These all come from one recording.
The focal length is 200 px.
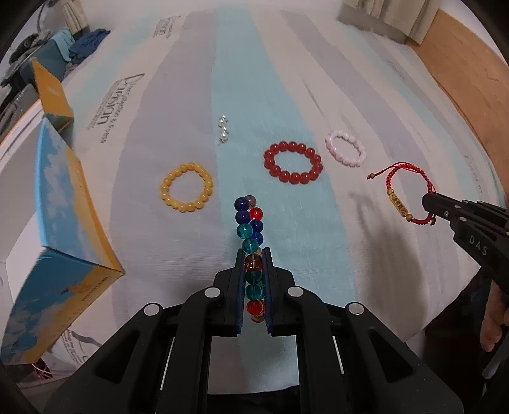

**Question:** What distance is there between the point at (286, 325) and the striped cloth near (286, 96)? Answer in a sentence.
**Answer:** The direct distance between the point at (286, 325) and the striped cloth near (286, 96) works out to 37.2 cm.

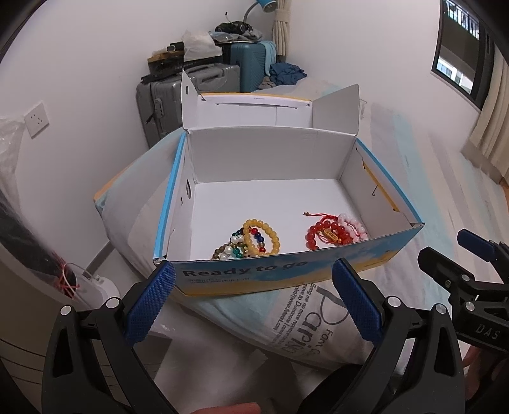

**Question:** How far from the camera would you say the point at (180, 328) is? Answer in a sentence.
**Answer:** The range from the camera to the point at (180, 328) is 66.7 cm.

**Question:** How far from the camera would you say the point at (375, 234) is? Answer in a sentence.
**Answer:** The point at (375, 234) has a depth from the camera of 31.5 cm.

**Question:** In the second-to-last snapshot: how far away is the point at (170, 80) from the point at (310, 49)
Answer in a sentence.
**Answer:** The point at (170, 80) lies at a distance from the point at (310, 49) of about 46.3 cm.

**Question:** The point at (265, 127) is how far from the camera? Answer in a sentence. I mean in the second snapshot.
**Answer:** Measured from the camera, the point at (265, 127) is 31.8 cm away.

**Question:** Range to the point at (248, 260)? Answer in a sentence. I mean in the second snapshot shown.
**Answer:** The range from the camera to the point at (248, 260) is 16.6 cm.

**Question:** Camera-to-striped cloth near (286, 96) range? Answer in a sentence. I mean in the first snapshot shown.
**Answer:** The striped cloth near (286, 96) is at a depth of 32.4 cm.

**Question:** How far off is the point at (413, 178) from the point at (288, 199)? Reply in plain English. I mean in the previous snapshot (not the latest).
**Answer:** Straight-line distance, the point at (288, 199) to the point at (413, 178): 26.7 cm.

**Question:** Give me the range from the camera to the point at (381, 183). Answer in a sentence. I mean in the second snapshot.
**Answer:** In camera coordinates, the point at (381, 183) has a depth of 28.7 cm.

